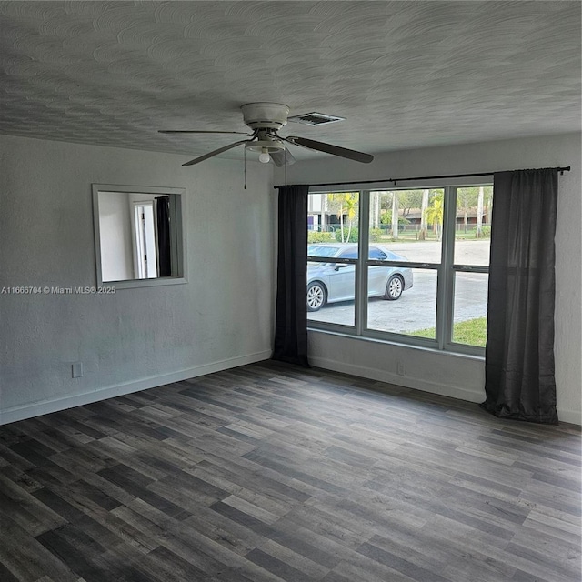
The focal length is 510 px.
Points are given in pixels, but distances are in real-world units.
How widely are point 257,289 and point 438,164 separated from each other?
2.53 metres

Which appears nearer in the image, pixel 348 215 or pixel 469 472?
pixel 469 472

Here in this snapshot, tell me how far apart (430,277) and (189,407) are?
2646mm

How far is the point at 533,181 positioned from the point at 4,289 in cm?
443

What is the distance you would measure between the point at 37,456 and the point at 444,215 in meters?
4.01

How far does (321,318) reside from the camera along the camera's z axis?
6039 mm

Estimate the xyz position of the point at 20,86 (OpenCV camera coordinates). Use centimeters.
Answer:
(-142, -107, 267)

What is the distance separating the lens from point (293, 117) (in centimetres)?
339

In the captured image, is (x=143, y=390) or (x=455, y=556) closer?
(x=455, y=556)

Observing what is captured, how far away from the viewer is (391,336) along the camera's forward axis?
5438mm

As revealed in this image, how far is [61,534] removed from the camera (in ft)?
9.00

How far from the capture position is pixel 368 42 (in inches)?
80.2

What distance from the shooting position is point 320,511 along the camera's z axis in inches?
116

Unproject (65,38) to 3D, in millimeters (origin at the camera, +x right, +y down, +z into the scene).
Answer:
(-885, -989, 1988)

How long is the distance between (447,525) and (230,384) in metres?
2.92

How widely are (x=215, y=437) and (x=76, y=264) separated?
78.4 inches

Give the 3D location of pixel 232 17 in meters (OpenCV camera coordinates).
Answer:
(-0.21, -0.97, 1.81)

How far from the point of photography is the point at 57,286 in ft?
14.5

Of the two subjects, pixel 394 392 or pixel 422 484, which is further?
pixel 394 392

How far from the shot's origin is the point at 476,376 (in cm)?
471

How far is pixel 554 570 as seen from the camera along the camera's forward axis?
245 cm

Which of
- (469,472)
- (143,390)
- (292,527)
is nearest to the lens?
(292,527)

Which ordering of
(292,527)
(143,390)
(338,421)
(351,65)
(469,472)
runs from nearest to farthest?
1. (351,65)
2. (292,527)
3. (469,472)
4. (338,421)
5. (143,390)
